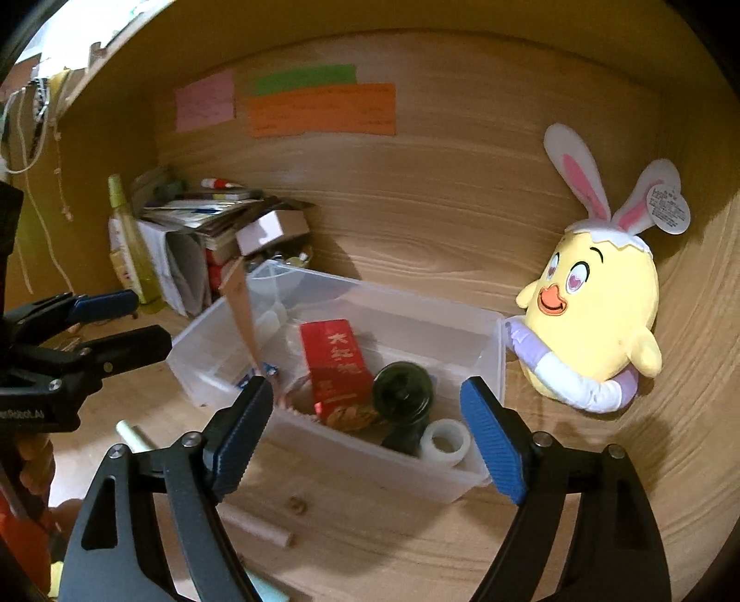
Prompt: Grasp planning: width of the red packet located at (340,377) in centimeters? A rough figure will do. Digits only.
Response: 5

